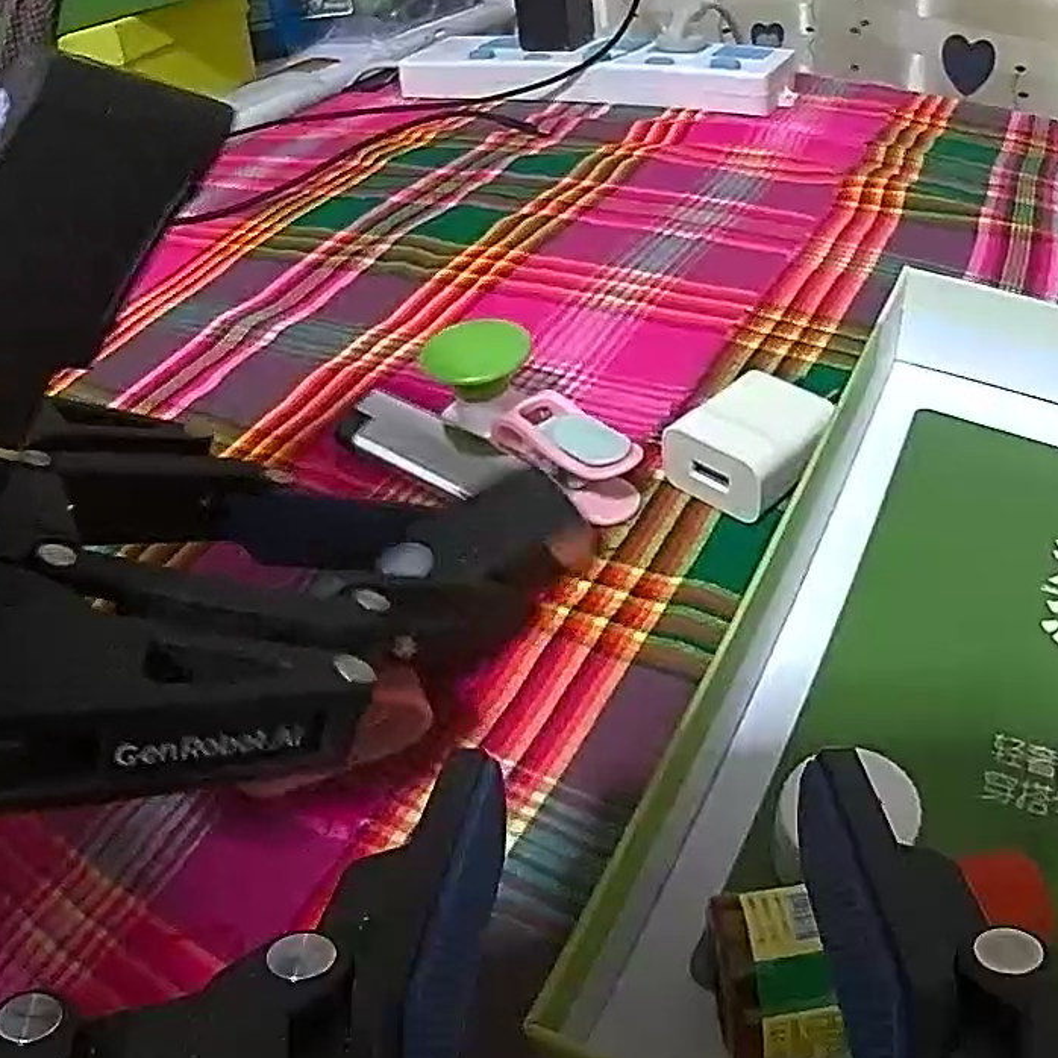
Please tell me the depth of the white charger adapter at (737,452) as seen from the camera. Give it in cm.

24.0 cm from the camera.

